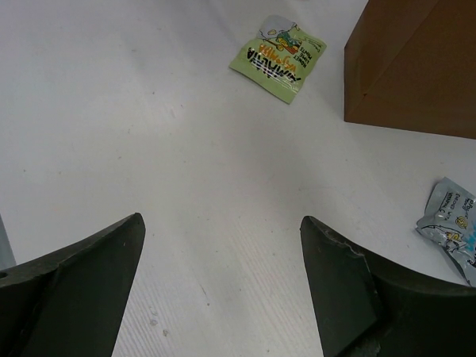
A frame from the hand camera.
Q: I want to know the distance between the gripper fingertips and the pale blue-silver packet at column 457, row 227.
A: 30.4 cm
